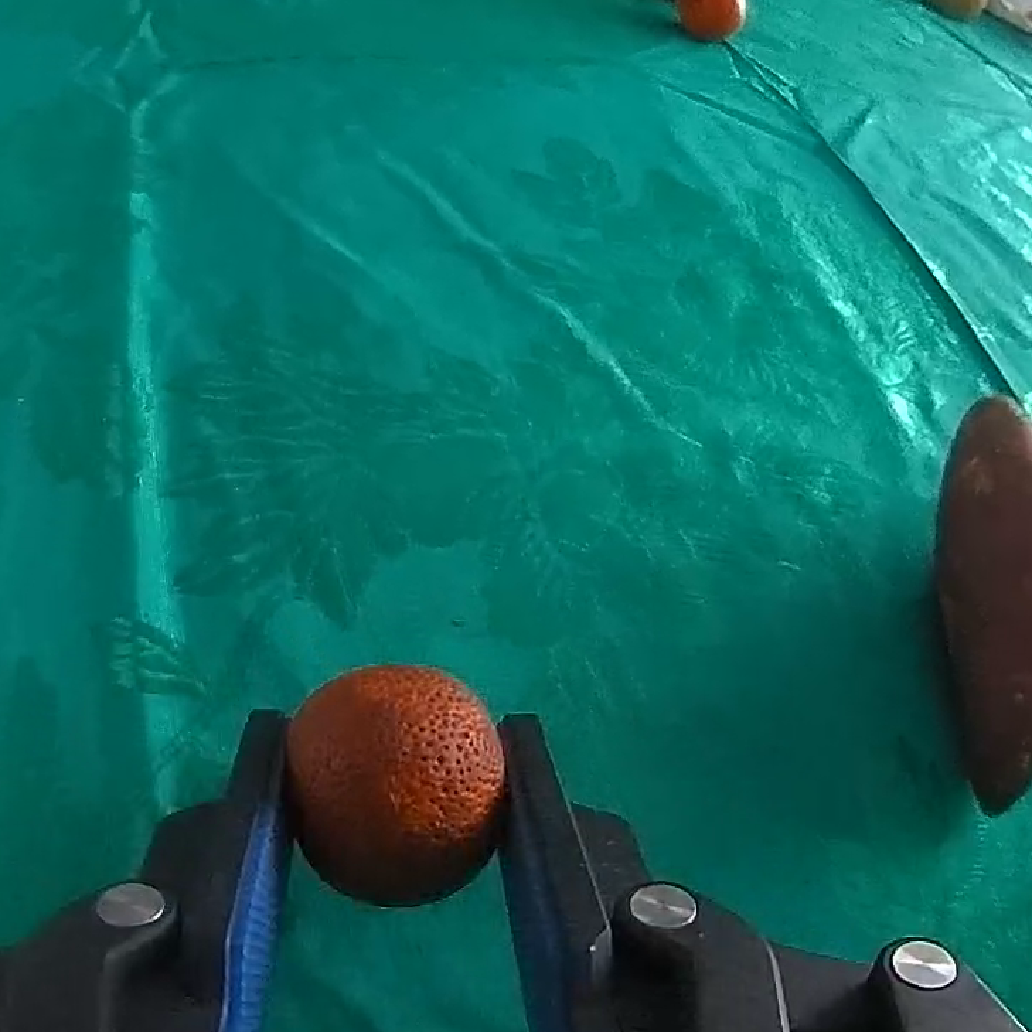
Q1. To grasp the orange fruit near column 394, row 750, what opening width is needed? In cm, please. Leave out the unit.
A1. 2.6

